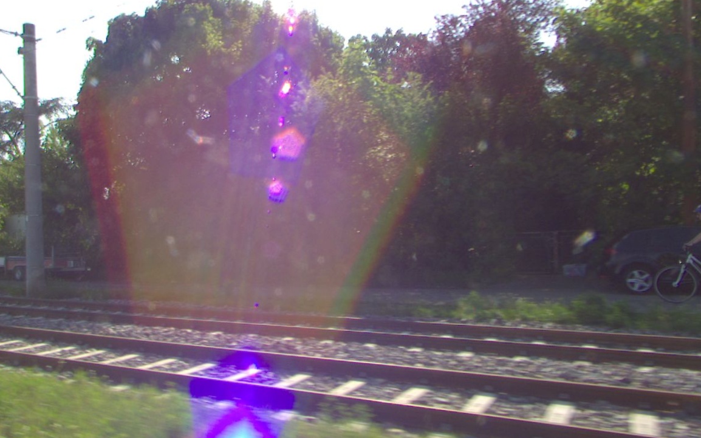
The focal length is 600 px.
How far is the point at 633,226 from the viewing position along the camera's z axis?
55.5 feet

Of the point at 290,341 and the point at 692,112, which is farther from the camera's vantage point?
the point at 692,112

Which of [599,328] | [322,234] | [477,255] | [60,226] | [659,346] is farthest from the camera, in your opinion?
[60,226]

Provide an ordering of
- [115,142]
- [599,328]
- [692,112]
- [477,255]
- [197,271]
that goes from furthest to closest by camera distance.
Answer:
[115,142] > [197,271] > [477,255] > [692,112] > [599,328]

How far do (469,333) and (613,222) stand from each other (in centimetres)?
945

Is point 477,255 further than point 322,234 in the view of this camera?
No

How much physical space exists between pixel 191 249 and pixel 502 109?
13658 mm

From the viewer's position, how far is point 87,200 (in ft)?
73.0

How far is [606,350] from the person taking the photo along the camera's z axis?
7.29 meters

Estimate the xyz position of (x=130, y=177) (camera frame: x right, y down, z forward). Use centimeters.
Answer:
(-837, -155, 2183)

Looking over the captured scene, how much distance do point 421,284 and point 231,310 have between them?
740 cm

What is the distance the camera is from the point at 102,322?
1043cm

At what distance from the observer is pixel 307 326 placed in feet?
34.0

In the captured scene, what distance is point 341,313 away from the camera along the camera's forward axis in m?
11.4

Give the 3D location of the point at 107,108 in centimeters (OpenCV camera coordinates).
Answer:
(-945, -416, 2221)

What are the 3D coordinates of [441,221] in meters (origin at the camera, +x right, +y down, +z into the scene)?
(2.60, 0.08, 18.17)

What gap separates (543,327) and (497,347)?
2205mm

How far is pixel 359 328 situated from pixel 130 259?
15.5m

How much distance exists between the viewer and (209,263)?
22.1 m

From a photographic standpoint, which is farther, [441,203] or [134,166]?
[134,166]

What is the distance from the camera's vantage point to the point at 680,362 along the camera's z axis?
23.1ft

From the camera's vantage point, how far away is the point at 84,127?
78.3ft

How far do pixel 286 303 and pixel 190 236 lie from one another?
983 cm
